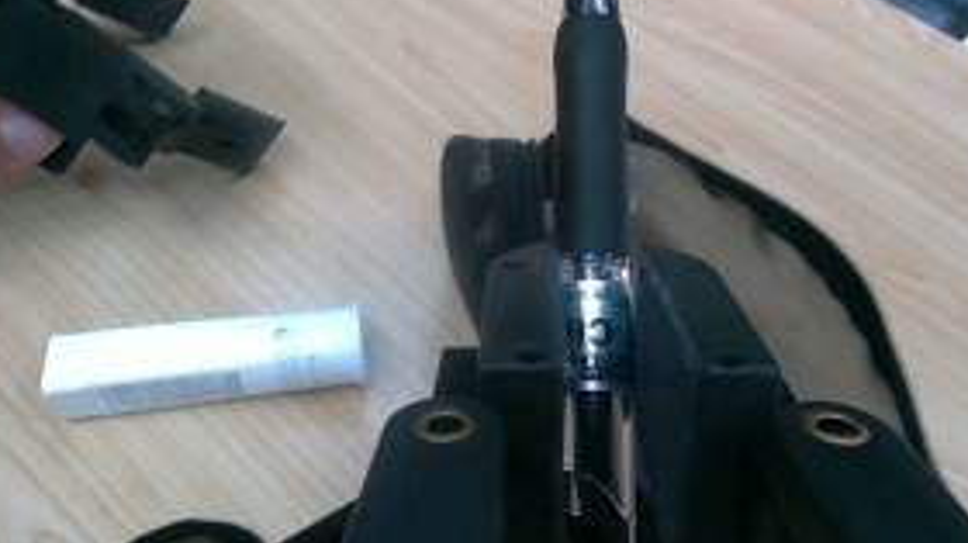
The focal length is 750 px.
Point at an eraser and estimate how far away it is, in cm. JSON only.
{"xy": [178, 364], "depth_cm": 21.5}
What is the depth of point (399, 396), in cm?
24.0
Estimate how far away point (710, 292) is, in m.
0.092
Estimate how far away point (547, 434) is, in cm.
7.9
